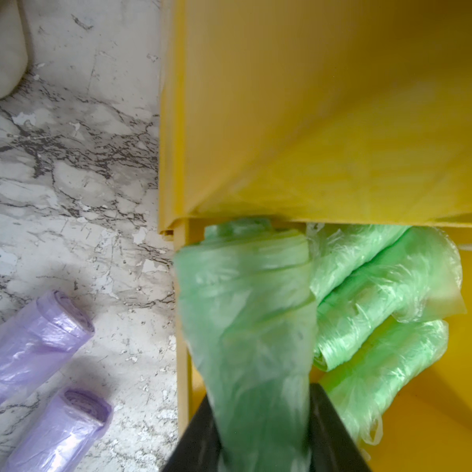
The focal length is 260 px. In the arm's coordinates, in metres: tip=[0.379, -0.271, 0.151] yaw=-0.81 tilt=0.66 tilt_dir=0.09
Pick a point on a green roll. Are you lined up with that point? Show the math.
Green roll: pixel (247, 305)
Going straight down, the gripper lands at: (263, 390)
Error right in the image ≈ -0.016 m
Error up in the image ≈ 0.035 m
Image right, in the arm's axes = (cos(yaw), sin(yaw)) = (cos(-0.81), sin(-0.81)) = (0.689, -0.724)
Image up, in the arm's axes = (-sin(yaw), cos(yaw)) = (0.724, 0.689)
Move = error right × image right + error up × image up = -0.016 × (0.689, -0.724) + 0.035 × (0.724, 0.689) = (0.014, 0.036) m
New position = tip + move = (0.379, -0.271) + (0.014, 0.036) = (0.393, -0.235) m
Distance to move = √(0.014² + 0.036²) = 0.039 m
Lined up (within 0.02 m)? 0.039 ≥ 0.02, so no
